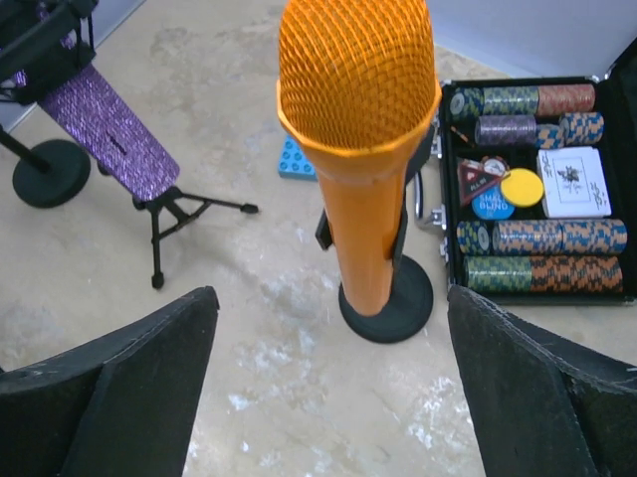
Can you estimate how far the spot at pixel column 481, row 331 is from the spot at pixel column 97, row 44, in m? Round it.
0.82 metres

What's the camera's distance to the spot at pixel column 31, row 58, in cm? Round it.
21 centimetres

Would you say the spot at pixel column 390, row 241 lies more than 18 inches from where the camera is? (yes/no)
no

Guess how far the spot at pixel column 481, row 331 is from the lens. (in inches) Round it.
5 inches

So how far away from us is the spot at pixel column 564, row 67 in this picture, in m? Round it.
0.58 metres

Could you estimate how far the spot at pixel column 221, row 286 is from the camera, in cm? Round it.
54 centimetres

